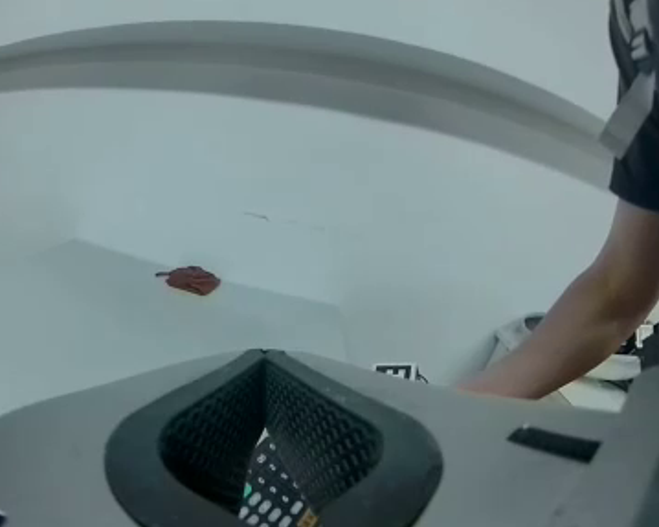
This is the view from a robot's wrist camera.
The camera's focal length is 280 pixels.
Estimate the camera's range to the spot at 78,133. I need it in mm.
595
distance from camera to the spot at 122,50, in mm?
510
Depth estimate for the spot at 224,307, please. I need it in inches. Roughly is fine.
27
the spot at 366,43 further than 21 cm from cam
yes
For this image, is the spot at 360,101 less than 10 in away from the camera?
no
